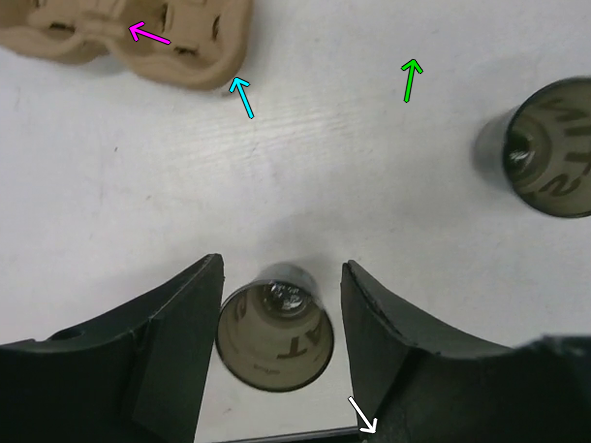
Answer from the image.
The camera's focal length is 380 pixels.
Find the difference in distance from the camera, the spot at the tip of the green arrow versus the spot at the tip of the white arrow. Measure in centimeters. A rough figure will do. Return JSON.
{"answer_cm": 24}
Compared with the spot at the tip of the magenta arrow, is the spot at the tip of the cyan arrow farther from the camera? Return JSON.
{"answer": true}
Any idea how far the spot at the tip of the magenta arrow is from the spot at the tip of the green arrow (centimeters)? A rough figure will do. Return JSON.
{"answer_cm": 23}
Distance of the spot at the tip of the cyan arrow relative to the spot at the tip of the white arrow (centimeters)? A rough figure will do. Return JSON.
{"answer_cm": 31}
